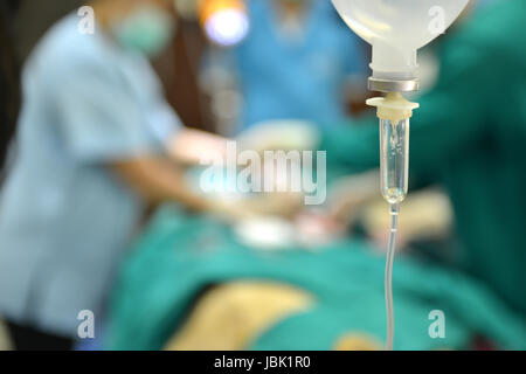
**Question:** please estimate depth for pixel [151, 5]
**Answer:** 237.5 centimeters

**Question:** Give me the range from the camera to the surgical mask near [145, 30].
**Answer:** 236.5 centimeters

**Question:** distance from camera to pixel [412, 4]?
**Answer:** 111.4 centimeters

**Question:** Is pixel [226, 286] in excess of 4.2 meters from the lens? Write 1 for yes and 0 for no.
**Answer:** 0

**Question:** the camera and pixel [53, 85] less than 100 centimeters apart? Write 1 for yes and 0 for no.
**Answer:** 0

